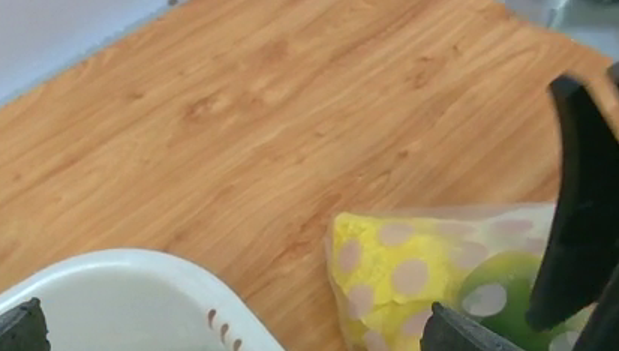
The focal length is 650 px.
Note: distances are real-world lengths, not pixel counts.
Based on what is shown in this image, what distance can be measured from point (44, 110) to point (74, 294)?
0.348m

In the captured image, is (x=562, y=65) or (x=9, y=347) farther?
(x=562, y=65)

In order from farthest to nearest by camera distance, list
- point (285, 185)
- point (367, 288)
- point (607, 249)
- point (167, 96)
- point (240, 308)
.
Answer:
point (167, 96)
point (285, 185)
point (367, 288)
point (240, 308)
point (607, 249)

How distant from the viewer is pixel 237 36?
744mm

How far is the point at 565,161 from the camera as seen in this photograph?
299 millimetres

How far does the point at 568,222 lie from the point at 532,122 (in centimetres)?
38.8

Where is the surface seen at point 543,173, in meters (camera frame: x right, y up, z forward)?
(0.213, 0.000, 0.624)

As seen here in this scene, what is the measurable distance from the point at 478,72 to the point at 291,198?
261 mm

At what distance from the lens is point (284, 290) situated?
20.85 inches

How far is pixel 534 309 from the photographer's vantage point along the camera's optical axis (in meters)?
0.317

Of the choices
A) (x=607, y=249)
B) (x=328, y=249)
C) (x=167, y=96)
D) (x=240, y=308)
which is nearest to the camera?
(x=607, y=249)

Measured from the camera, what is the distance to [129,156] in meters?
0.620

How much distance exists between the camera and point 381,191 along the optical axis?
604mm

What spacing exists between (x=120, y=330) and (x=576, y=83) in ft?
0.969

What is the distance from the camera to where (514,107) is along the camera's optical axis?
2.237 feet

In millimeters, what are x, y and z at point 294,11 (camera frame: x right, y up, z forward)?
(-20, 188, 776)

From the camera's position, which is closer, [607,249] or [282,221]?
[607,249]

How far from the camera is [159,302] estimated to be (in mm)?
380

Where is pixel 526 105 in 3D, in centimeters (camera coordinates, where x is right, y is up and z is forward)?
(21.5, 6.8, 68.3)

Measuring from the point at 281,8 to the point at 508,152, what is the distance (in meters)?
0.313

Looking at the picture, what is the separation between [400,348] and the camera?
1.337ft

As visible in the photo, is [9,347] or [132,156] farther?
[132,156]

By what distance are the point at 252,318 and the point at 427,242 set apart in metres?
0.152
